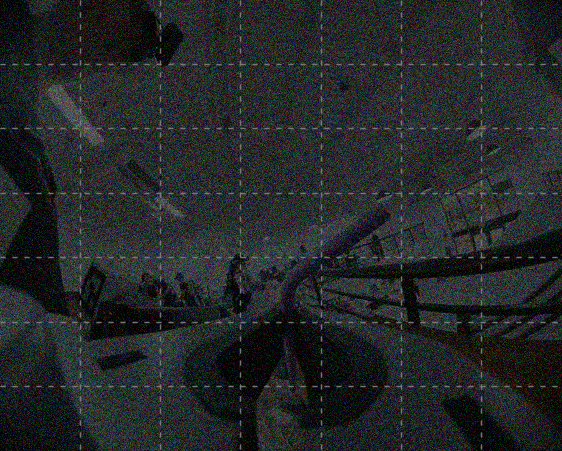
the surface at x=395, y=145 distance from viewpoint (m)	3.94
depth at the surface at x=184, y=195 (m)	3.84
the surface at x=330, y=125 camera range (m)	3.15
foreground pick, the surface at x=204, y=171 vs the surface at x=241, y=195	surface at x=204, y=171
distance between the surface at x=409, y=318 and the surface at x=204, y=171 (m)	4.04
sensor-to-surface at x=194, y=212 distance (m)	4.85
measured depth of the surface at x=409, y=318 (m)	0.64
